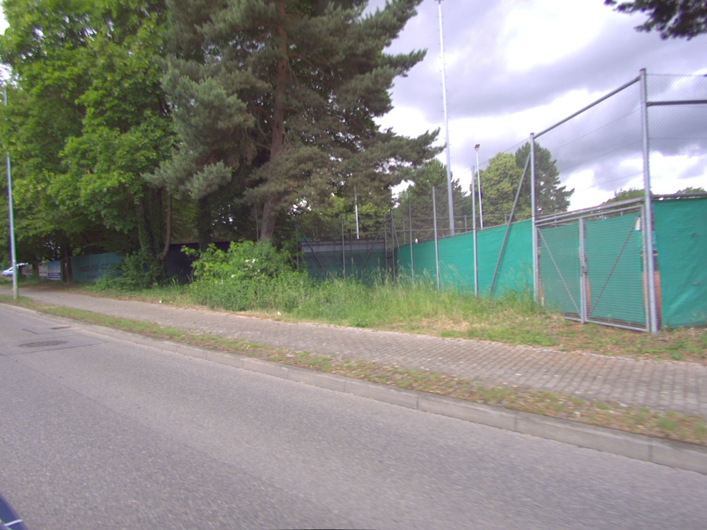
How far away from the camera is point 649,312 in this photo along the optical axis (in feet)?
23.3

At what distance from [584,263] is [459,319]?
2.58 metres

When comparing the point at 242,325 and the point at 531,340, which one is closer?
the point at 531,340

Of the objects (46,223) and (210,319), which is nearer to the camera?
(210,319)

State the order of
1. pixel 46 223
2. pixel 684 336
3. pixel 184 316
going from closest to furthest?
pixel 684 336, pixel 184 316, pixel 46 223

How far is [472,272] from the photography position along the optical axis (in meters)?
13.5

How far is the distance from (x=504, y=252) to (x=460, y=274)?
2847 millimetres

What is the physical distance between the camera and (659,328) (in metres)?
7.06

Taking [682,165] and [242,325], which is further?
[242,325]

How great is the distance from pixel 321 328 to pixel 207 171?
6.21 m

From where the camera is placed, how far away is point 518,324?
28.1 ft

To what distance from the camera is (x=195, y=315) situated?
456 inches

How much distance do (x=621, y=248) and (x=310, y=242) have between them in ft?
55.2

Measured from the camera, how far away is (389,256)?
74.8 feet

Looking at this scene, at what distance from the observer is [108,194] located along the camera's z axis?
14704 mm

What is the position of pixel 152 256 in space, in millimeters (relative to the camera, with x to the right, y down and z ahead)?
(-9953, -410, 21231)

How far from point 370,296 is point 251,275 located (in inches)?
144

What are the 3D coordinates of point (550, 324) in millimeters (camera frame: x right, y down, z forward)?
(3705, 1089, 8559)

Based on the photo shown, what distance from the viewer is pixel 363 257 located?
23459 mm

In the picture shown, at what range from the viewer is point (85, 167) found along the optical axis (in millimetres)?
15894

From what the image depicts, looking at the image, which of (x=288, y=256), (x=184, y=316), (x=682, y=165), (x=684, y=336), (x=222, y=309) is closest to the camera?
(x=684, y=336)

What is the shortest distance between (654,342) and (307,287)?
9375 mm

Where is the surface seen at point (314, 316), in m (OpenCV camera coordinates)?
(-0.95, 1.20, 10.64)
